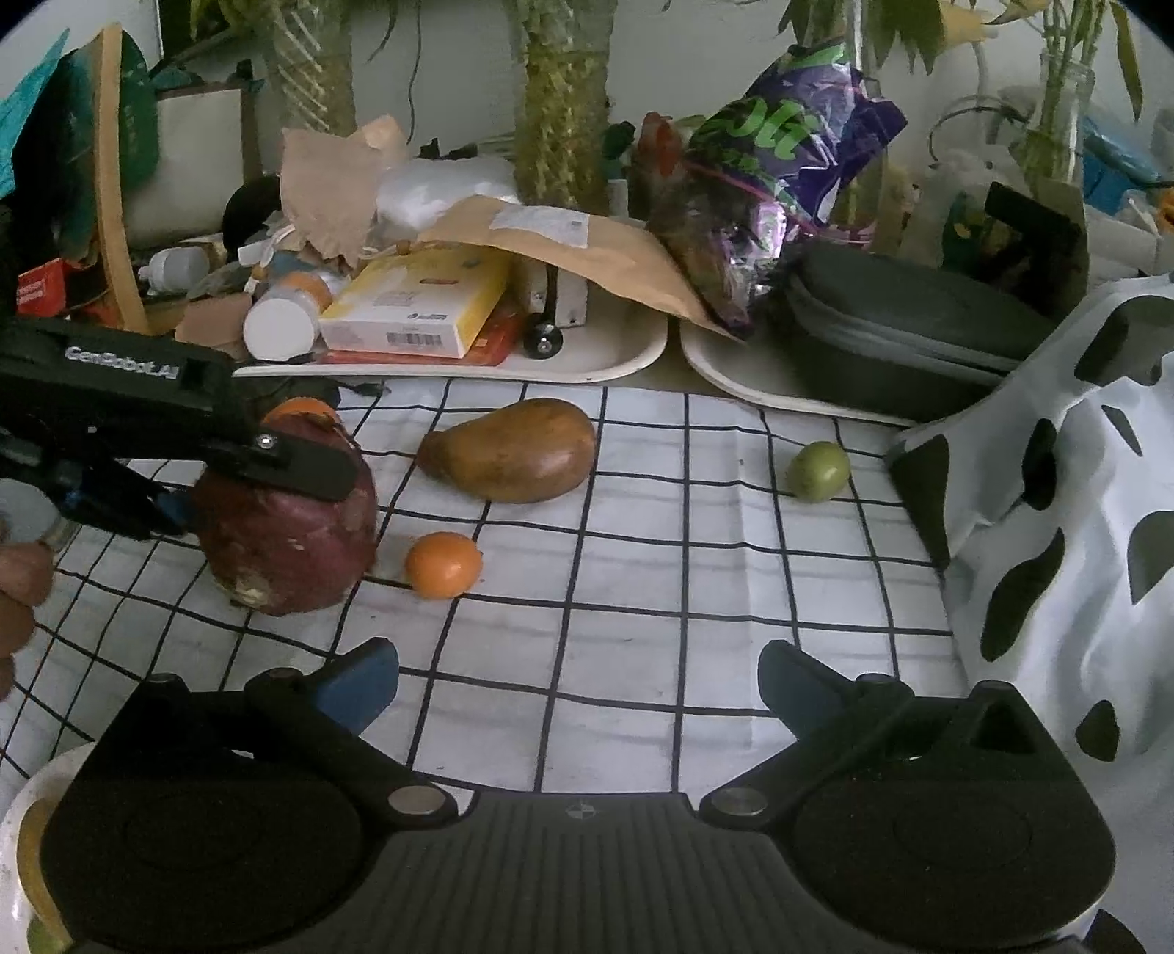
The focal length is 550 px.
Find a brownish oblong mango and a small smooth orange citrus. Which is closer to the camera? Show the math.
Brownish oblong mango: at (513, 450), depth ≈ 24.0 cm
Small smooth orange citrus: at (444, 563), depth ≈ 21.2 cm
Comparison: 21.2 < 24.0
Closer: small smooth orange citrus
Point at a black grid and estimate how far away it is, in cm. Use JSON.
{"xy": [646, 587], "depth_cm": 22.7}
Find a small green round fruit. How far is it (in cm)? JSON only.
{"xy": [819, 470], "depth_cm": 24.5}
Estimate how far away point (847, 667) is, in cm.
19.7
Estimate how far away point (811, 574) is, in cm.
22.9
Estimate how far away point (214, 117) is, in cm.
58.1
